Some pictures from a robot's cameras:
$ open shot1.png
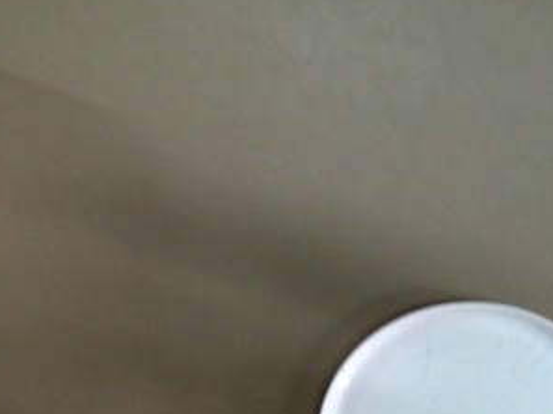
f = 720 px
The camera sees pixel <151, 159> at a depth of 0.462 meters.
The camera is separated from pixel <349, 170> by 0.451 meters.
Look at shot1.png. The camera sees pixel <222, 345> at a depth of 0.469 meters.
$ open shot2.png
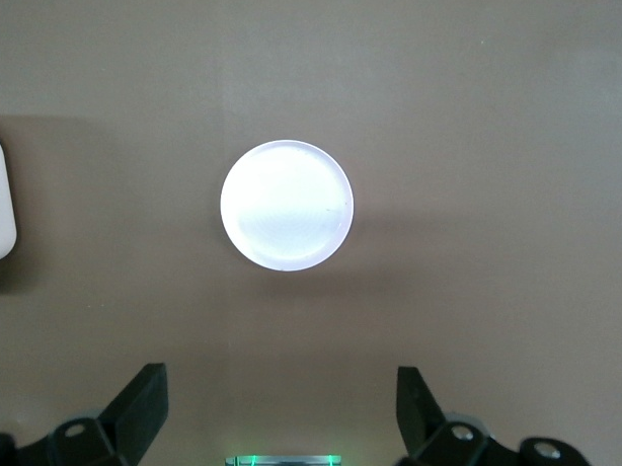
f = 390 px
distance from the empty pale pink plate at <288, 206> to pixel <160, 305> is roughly 0.250 meters
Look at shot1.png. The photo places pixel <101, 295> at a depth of 0.473 meters.
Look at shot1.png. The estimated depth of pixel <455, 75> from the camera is 0.441 meters.
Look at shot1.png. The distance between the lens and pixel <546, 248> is 0.444 meters.
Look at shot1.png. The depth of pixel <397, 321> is 0.437 meters.
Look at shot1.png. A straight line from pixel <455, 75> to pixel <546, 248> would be 0.117 meters long.
